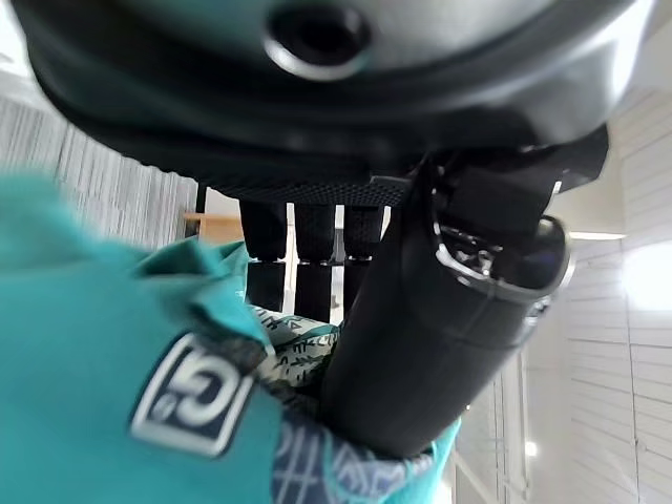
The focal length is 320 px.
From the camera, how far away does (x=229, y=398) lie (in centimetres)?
7.5

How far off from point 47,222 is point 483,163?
13.2cm

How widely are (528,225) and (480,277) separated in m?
0.02

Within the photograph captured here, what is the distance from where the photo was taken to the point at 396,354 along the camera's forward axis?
71 mm

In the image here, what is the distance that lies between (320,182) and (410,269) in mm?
29

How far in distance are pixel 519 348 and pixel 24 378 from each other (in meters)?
0.11

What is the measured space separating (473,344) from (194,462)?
66 mm

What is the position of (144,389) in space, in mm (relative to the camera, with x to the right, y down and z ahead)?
(-47, 28, 73)

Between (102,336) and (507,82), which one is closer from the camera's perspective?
(507,82)

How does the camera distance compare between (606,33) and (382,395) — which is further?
(382,395)

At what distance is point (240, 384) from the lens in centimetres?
7.7

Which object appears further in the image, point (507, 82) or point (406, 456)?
point (406, 456)

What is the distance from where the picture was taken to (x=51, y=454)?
0.07 m

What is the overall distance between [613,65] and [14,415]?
12.7cm

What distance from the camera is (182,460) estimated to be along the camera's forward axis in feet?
0.23

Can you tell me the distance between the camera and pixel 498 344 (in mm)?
67

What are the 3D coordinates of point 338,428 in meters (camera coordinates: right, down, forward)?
(-0.003, 0.042, 0.080)

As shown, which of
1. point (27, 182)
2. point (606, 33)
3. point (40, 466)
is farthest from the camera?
point (27, 182)

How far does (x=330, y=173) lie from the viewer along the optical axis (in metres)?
0.07

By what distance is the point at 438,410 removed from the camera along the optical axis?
0.07m

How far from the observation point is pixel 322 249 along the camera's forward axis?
0.483 ft

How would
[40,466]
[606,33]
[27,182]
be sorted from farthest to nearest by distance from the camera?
[27,182] > [40,466] > [606,33]

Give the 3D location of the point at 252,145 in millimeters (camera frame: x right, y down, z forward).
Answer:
(-19, -23, 61)
